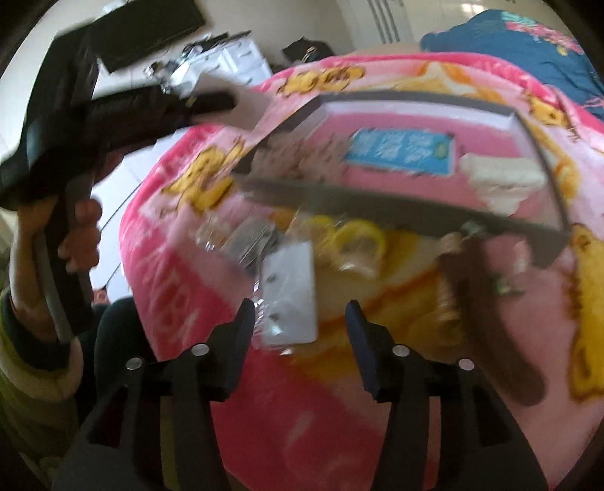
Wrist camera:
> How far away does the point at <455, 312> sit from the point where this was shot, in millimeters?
Somewhere near 100 millimeters.
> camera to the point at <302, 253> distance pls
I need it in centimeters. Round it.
16 centimeters or so.
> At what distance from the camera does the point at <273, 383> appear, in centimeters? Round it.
13 centimeters from the camera.
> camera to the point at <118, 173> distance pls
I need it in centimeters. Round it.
It's about 81 centimeters away.
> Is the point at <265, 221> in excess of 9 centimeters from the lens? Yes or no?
Yes
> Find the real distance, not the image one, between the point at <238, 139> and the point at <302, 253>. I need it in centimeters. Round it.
Best guess: 34 centimeters.
